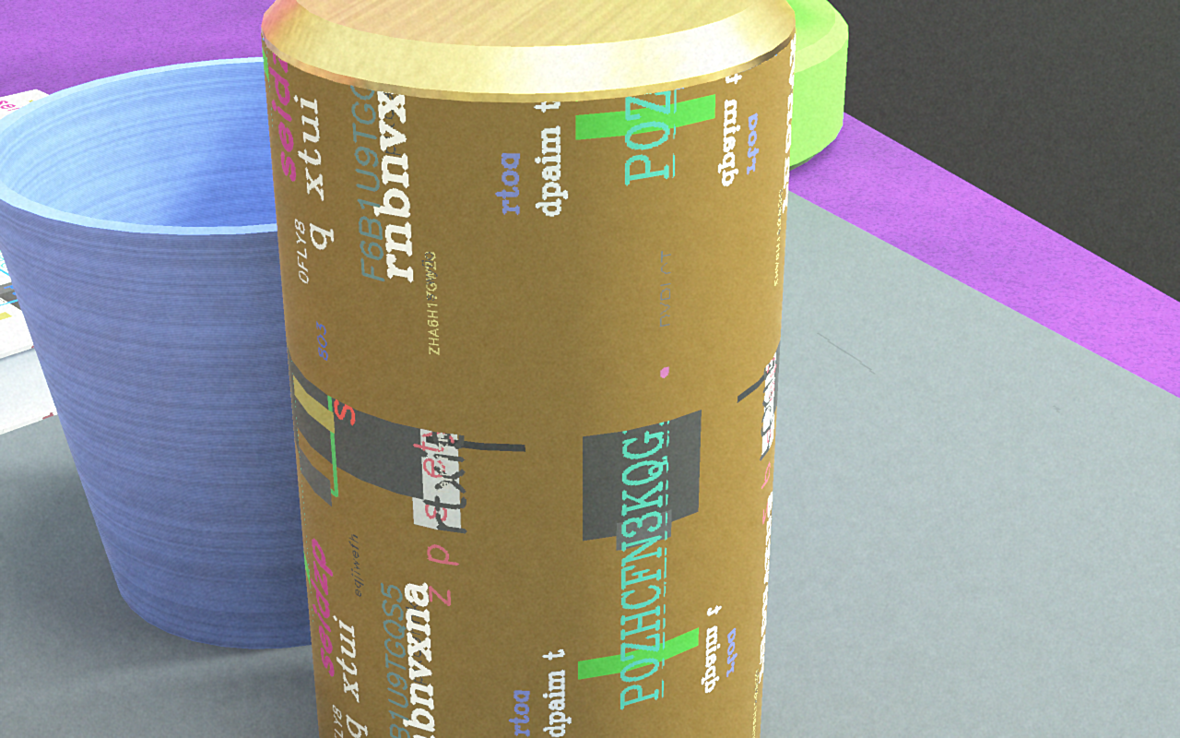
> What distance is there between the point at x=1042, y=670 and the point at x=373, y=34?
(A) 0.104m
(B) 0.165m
(B)
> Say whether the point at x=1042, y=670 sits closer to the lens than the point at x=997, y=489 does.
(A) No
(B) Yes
(B)
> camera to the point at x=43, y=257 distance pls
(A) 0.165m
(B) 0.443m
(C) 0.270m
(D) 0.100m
(C)
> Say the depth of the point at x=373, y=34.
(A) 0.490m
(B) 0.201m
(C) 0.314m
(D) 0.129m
(B)
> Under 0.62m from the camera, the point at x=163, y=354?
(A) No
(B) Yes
(B)
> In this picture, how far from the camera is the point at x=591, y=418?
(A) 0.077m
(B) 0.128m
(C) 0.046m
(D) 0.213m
(D)
